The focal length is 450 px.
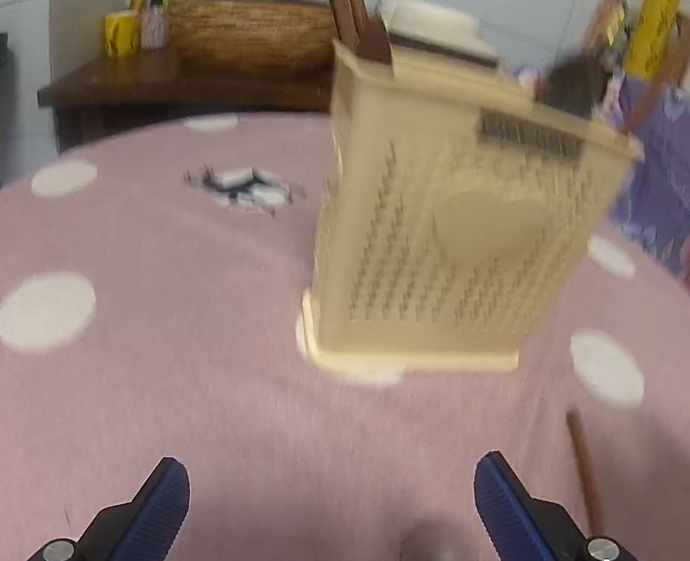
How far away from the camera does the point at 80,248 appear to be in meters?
0.283

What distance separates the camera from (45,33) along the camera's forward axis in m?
0.608

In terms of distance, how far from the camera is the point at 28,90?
668 millimetres

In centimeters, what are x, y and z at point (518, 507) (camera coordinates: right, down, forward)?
(3.7, 4.7, 8.1)

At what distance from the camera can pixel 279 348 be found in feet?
0.792

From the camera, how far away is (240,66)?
71.6 cm

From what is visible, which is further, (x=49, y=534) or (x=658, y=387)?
(x=658, y=387)

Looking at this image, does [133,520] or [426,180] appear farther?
[426,180]

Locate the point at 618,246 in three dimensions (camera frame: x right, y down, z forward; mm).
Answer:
(318, -50, 456)

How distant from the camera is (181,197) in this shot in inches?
13.93

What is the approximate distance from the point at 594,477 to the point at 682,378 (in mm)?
170

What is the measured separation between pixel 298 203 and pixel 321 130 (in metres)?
0.195

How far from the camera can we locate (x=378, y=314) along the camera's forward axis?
0.219 meters

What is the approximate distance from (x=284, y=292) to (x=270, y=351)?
50mm

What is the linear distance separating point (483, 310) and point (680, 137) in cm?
90.2

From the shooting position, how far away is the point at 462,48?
641 millimetres

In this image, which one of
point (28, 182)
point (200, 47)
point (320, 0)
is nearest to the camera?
point (28, 182)

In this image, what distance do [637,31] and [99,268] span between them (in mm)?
1278

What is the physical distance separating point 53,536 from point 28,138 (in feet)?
2.944

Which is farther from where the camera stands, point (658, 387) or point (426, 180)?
point (658, 387)

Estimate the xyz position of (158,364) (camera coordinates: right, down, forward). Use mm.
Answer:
(-98, 42, 218)

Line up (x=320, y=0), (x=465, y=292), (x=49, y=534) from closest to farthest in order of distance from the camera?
1. (x=49, y=534)
2. (x=465, y=292)
3. (x=320, y=0)

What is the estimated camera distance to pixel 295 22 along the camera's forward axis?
0.664 metres
